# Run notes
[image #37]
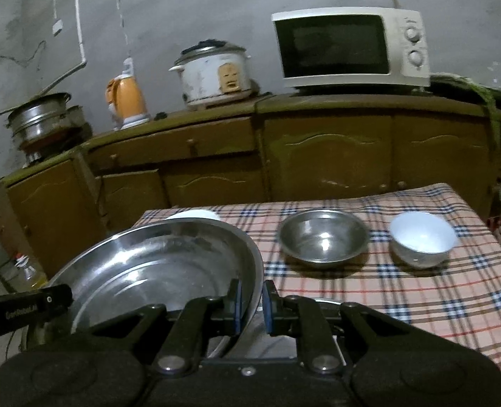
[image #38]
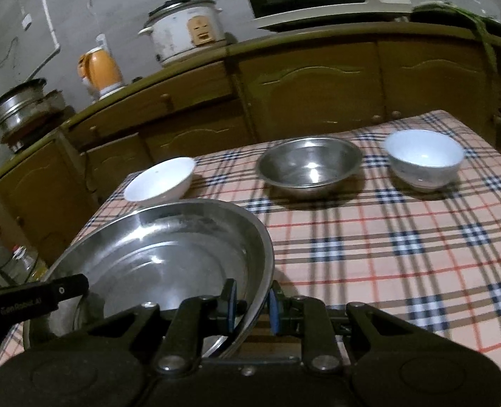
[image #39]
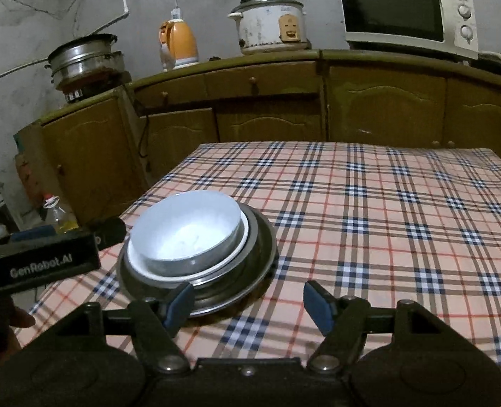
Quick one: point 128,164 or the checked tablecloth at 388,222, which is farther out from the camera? point 128,164
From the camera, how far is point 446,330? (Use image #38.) 16.8 cm
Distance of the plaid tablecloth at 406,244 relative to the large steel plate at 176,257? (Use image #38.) 25.1 cm
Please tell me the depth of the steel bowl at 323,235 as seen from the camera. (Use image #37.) 49.7 cm
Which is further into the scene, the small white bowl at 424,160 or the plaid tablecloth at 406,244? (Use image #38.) the small white bowl
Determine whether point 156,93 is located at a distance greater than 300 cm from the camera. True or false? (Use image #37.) false
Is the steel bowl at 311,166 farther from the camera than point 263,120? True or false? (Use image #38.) false
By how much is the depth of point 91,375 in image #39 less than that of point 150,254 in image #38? 17.9 cm
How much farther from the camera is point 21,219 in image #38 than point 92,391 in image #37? 83.3 cm
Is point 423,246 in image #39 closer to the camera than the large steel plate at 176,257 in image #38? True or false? false
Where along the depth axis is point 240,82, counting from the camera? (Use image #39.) 77.8 cm
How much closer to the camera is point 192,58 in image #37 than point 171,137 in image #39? 17.3 cm
